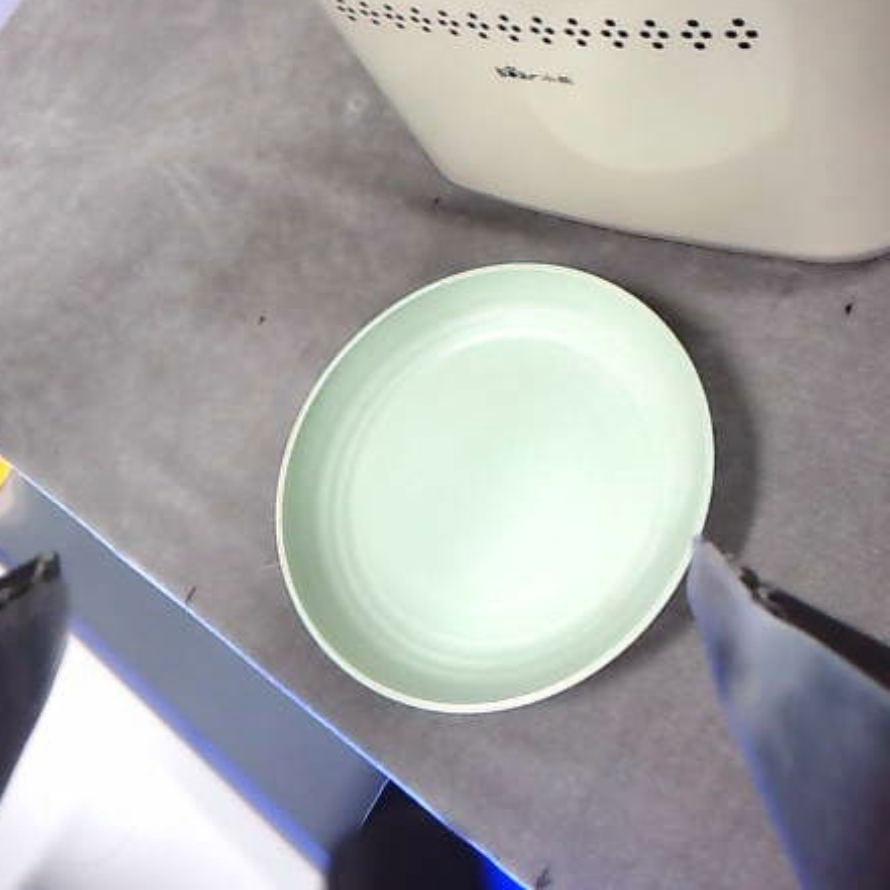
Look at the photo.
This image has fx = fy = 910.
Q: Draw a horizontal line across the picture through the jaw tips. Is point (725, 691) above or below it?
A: below
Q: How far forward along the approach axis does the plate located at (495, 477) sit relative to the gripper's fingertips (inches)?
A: approximately 9.6in
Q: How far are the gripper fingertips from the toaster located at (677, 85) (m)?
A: approximately 0.224m
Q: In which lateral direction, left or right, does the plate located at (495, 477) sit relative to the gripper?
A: right
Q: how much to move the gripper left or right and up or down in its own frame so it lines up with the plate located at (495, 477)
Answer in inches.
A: right by 1.9in, down by 4.0in
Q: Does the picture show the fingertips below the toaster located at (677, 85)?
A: yes
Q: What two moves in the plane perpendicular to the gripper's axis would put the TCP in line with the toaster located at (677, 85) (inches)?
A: right by 3.7in, up by 2.4in
